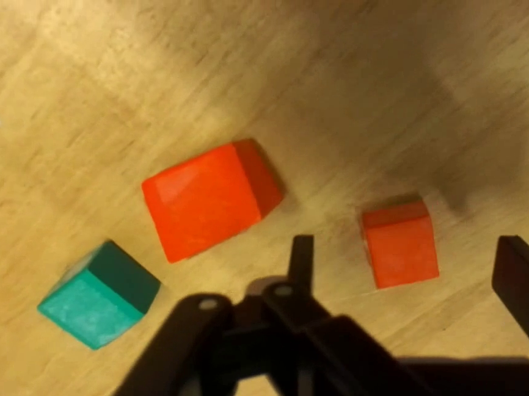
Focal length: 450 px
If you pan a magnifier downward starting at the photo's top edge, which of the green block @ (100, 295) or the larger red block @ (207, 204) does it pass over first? the larger red block
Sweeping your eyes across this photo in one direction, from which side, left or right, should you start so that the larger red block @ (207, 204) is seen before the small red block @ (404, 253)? left
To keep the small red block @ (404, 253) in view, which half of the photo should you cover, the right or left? left
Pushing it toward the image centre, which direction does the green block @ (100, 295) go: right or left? right
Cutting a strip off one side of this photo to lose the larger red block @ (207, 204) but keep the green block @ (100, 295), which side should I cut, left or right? right
